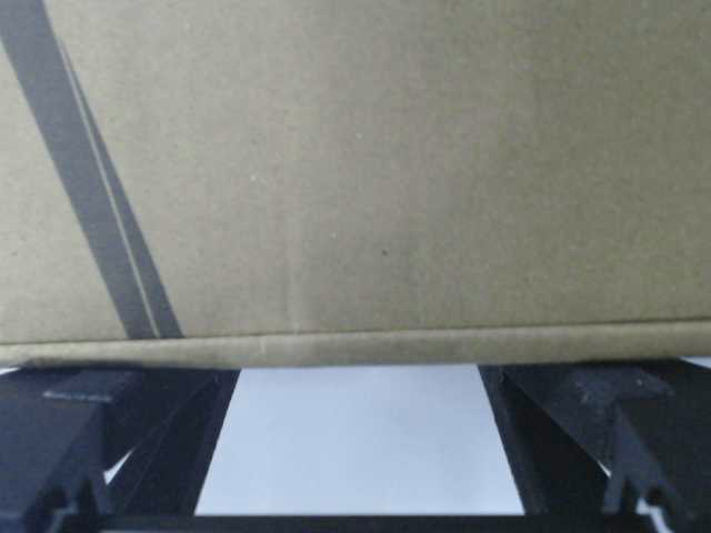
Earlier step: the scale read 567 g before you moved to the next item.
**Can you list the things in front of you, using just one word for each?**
Cardboard, gripper, surface

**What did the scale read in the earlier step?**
567 g

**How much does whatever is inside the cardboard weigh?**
I can't tell from the photo.

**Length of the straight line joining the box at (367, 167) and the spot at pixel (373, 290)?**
17 mm

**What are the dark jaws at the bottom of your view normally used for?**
Gripping and holding objects

